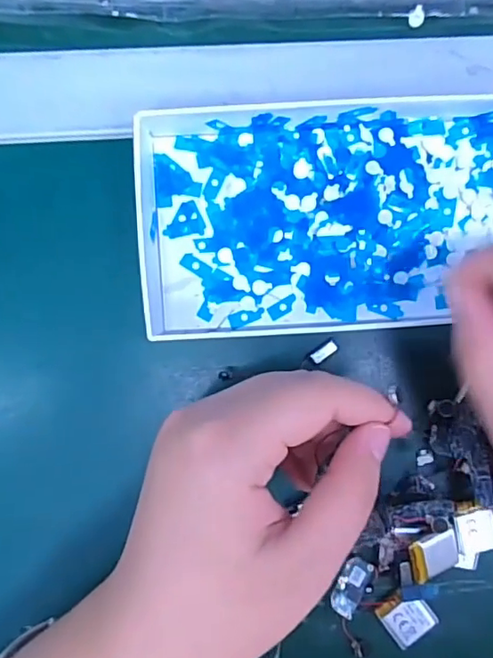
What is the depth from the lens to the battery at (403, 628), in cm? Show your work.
Opposite edges: (385, 602), (415, 643)
Actual span across the view: about 2.4 cm
Apparent span = sqrt((415 - 385)^2 + (643 - 602)^2) = 51 px
Focal length: about 560 px
Depth = focal length * actual span / apparent span = 560 * 2.4 / 51 = 26.4 cm
